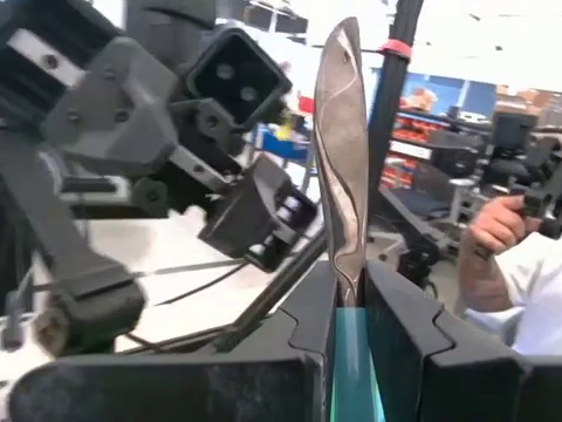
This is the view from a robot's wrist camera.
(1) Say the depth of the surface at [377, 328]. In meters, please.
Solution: 0.081
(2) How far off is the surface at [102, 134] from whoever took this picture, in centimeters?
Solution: 17.9
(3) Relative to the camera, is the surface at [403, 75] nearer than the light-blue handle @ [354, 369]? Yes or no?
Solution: no
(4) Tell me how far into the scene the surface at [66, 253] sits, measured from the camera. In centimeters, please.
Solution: 40.0
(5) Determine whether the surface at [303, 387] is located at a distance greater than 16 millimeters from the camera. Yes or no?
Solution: yes
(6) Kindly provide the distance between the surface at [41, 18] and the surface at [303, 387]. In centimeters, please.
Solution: 20.8
